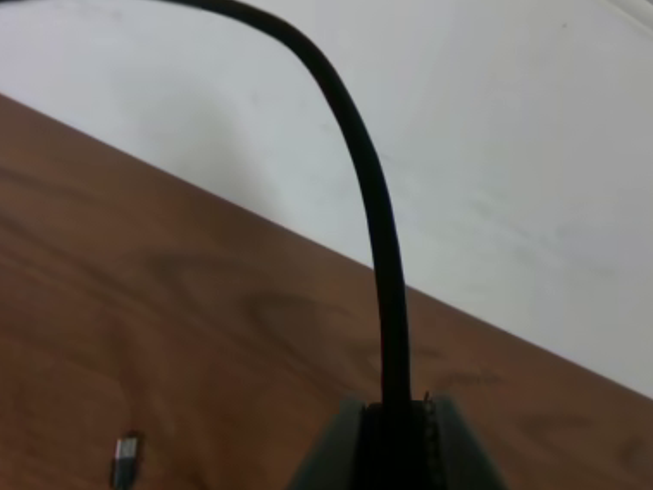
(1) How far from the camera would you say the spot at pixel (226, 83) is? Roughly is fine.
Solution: Looks like 49 centimeters.
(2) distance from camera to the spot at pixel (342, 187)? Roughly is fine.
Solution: It's 54 centimeters away.
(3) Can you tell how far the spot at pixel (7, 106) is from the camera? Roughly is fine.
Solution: 56 centimeters or so.
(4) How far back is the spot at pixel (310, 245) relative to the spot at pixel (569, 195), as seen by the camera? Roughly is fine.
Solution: Roughly 12 centimeters.
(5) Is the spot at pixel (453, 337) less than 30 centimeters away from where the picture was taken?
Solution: nope
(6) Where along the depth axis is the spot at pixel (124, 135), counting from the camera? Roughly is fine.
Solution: About 57 centimeters from the camera.
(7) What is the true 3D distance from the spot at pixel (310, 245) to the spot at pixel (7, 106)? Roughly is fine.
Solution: About 31 centimeters.
